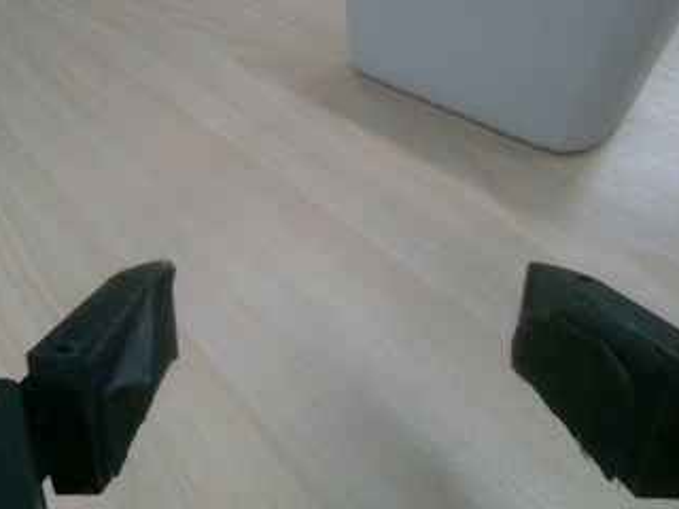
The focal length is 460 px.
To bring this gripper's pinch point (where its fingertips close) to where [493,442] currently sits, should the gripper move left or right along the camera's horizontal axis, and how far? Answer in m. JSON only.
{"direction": "right", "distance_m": 0.048}

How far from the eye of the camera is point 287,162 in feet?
0.75

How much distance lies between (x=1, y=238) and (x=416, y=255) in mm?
196

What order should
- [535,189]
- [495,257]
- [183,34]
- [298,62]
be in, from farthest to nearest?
1. [183,34]
2. [298,62]
3. [535,189]
4. [495,257]

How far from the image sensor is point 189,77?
0.918 ft

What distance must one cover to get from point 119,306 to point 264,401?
9.5 centimetres

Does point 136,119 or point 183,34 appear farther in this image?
point 183,34

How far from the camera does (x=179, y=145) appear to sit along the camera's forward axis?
0.795 feet

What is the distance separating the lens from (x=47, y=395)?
0.200 ft

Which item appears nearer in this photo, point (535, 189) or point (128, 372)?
point (128, 372)

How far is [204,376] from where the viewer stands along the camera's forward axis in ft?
0.54

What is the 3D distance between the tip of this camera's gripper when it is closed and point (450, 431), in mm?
73

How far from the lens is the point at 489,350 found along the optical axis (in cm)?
16.7

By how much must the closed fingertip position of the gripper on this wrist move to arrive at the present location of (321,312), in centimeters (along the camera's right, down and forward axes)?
(-0.7, 1.6, 6.5)

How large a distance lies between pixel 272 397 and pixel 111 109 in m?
0.21

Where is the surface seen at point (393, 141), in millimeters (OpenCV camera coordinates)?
(27, -57, 234)

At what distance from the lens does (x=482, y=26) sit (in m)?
0.20

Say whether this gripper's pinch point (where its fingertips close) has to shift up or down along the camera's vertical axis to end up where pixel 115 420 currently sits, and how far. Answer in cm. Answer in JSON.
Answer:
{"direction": "down", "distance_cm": 1.9}

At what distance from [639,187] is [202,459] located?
0.680ft

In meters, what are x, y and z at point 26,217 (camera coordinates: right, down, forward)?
(-0.156, -0.019, 0.217)

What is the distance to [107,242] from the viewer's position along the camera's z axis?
0.20m

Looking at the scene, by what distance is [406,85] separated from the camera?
0.816ft

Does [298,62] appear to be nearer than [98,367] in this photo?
No

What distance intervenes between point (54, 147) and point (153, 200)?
8.3 cm

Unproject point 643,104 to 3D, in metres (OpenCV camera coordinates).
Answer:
(0.150, -0.074, 0.240)

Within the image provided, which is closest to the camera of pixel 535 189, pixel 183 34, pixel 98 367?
pixel 98 367

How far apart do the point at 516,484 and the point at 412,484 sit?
0.03 m
